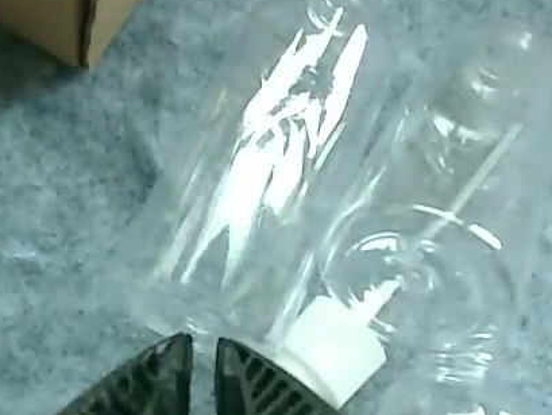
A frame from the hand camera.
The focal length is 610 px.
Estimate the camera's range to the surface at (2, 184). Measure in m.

I'd say 0.141 metres.

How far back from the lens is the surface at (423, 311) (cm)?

The camera is 16.3 centimetres from the surface at (423, 311).

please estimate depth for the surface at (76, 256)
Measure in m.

Around 0.141 metres.

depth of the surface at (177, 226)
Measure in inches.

Approximately 5.9 inches.

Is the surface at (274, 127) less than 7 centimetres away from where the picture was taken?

No

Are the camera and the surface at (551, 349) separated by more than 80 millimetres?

Yes

